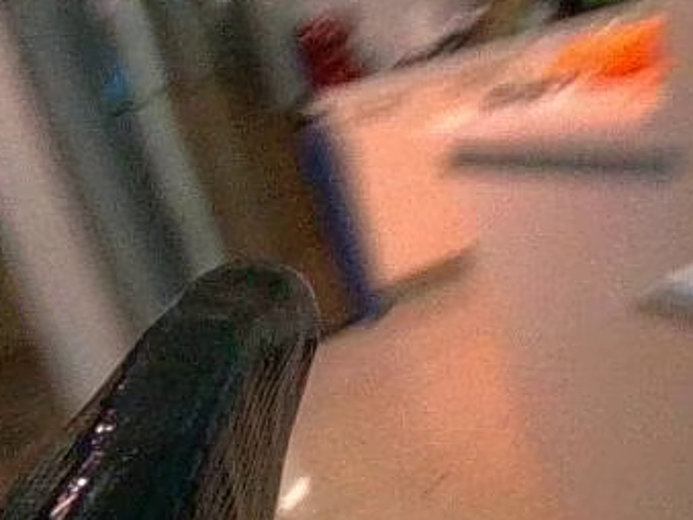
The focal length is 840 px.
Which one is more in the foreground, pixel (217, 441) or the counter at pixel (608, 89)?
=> pixel (217, 441)
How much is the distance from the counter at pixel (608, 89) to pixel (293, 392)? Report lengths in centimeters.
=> 97.0 centimeters
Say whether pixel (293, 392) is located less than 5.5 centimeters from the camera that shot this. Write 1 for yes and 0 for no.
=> 0
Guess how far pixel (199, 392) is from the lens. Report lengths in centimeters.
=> 7.2 centimeters
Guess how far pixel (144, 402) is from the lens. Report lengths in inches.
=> 2.8 inches
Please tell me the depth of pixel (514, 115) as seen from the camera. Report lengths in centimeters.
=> 102.6 centimeters
